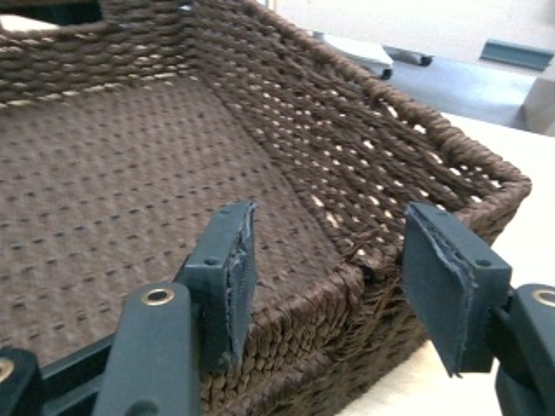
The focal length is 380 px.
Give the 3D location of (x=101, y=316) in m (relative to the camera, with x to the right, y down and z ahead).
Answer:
(-0.099, 0.061, 0.217)

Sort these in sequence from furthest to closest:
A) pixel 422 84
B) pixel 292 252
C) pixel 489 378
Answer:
pixel 422 84 > pixel 292 252 > pixel 489 378

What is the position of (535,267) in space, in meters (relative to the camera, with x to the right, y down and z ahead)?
(0.187, 0.043, 0.262)

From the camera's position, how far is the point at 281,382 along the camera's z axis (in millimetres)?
129

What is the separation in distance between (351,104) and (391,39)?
54.15 inches

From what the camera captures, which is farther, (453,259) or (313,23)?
(313,23)

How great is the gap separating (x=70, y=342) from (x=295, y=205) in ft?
0.549

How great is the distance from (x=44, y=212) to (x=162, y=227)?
0.082m

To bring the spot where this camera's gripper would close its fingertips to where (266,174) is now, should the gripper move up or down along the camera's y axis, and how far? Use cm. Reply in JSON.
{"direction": "up", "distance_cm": 3.4}

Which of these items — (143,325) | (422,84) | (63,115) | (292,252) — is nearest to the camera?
(143,325)

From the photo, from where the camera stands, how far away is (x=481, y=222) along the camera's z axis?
142 mm

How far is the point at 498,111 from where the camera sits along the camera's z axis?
5.489 ft

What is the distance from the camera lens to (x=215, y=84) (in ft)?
1.259

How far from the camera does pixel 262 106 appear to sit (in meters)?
0.321

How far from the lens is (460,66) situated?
2031 mm

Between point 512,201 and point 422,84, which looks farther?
point 422,84

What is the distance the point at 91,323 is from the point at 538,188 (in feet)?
1.219

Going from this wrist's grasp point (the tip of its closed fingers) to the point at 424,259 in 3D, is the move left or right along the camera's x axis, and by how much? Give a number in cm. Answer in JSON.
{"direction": "right", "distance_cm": 2.1}

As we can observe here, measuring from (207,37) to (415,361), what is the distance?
1.100ft

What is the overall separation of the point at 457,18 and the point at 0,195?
1431 mm

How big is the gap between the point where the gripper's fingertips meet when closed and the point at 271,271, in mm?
140

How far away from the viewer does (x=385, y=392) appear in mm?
195

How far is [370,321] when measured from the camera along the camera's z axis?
0.139m

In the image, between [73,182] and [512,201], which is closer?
[512,201]

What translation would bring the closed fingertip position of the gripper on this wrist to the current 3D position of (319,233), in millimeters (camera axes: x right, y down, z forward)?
(16, 12, 161)

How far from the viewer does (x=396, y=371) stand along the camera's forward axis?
0.203m

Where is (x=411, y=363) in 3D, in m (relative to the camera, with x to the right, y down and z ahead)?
(0.076, 0.087, 0.207)
